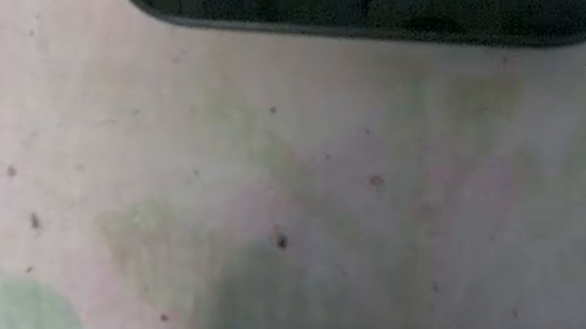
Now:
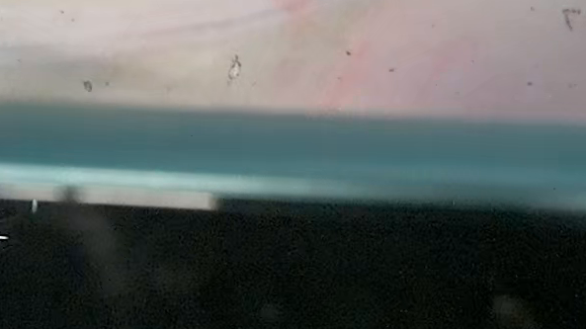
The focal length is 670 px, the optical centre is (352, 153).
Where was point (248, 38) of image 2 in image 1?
out of view
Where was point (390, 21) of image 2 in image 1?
out of view
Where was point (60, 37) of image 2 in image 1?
out of view
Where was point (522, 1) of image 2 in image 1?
out of view
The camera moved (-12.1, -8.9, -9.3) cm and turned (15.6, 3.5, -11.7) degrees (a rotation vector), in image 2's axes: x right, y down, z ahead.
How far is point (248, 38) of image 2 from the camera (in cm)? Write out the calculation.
Match in image 1: out of view, so can't triangulate
Depth ≈ 21.8 cm
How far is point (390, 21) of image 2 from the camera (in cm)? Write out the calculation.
Match in image 1: out of view, so can't triangulate
Depth ≈ 21.7 cm
